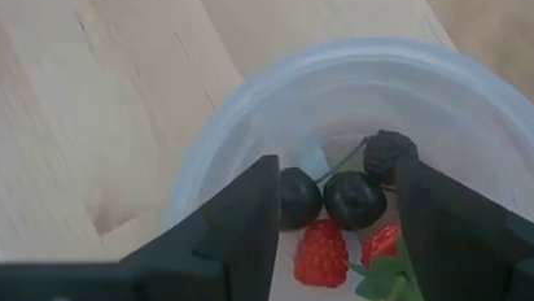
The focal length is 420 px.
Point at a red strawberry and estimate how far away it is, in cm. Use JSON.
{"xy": [322, 260], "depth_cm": 15.7}
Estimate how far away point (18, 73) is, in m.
0.208
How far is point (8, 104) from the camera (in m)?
0.206
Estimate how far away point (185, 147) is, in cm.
19.6
